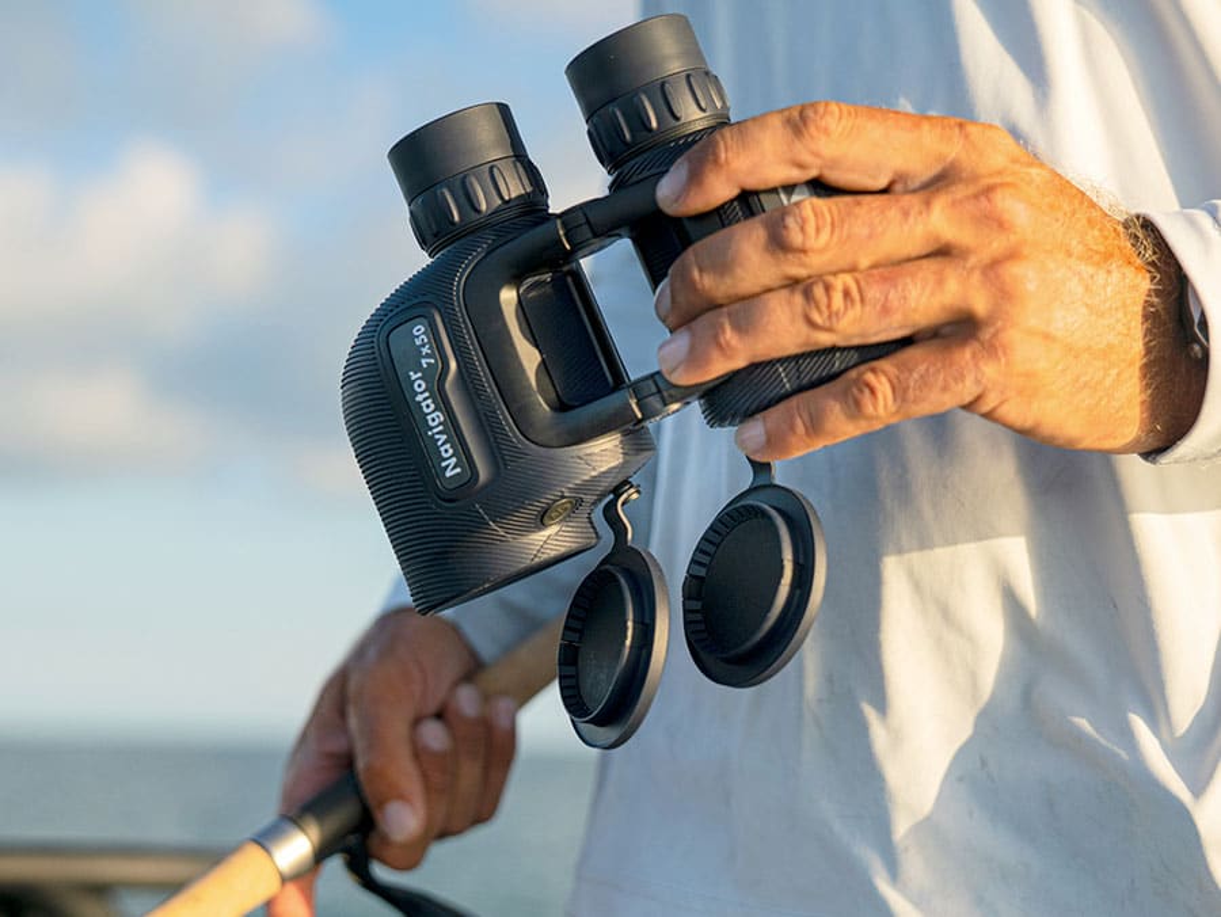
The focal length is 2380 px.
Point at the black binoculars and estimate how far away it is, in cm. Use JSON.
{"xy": [559, 389], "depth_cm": 72.4}
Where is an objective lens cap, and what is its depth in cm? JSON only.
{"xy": [753, 585], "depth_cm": 71.2}
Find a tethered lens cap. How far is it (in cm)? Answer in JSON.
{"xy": [613, 643], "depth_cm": 72.6}
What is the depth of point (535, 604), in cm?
97.1
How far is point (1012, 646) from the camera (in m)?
0.774
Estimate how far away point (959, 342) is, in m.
0.679
